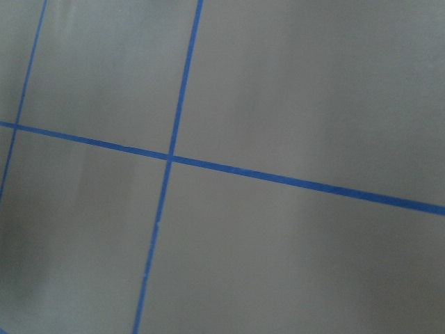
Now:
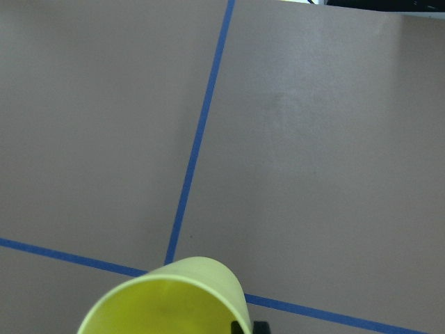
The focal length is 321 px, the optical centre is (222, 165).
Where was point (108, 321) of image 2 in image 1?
out of view
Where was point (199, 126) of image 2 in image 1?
out of view
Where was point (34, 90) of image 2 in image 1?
[283, 22]
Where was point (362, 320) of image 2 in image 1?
out of view
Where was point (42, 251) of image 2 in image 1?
[309, 182]
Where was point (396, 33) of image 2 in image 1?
out of view
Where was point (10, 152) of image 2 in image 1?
[265, 87]
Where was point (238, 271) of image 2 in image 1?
out of view
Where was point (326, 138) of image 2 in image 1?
out of view
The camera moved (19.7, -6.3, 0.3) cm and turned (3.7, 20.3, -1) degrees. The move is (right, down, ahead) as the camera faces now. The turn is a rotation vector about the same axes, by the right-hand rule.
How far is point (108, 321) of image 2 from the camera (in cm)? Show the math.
Match in image 1: out of view, so can't triangulate
Depth ≈ 15.4 cm
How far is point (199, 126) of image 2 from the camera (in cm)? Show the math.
Match in image 1: out of view, so can't triangulate
Depth ≈ 43.3 cm
